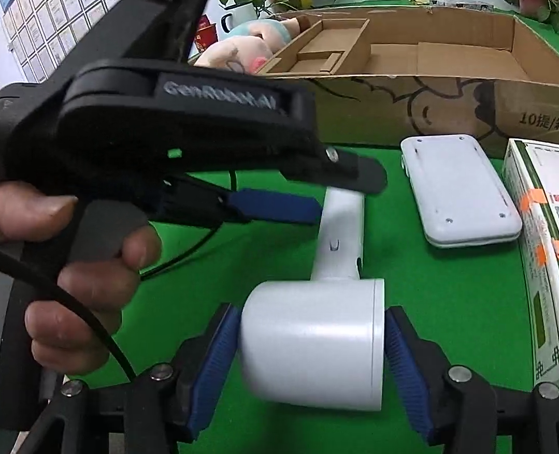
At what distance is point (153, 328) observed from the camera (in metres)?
0.190

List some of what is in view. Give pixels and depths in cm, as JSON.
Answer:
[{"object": "white hair dryer", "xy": [313, 342], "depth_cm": 10.1}]

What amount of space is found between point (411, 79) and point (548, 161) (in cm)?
11.7

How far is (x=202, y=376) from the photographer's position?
3.05 inches

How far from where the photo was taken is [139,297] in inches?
8.31

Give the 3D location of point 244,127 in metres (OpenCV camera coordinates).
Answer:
(-0.011, -0.030, 0.091)

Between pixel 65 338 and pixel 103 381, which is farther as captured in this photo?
pixel 103 381

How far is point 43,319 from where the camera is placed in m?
0.086

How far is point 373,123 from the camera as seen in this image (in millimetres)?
243

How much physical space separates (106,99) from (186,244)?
17.0 cm

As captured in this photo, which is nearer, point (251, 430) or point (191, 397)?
point (191, 397)

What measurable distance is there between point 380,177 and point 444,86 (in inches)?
4.54

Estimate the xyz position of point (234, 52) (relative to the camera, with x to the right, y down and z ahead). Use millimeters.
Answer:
(-49, -174, 282)

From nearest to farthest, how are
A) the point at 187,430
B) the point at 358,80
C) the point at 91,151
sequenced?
the point at 187,430
the point at 91,151
the point at 358,80

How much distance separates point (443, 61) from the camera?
1.183 feet

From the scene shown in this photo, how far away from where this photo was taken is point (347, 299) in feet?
0.351

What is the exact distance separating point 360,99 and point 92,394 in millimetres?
247

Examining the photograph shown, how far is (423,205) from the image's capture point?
0.175m
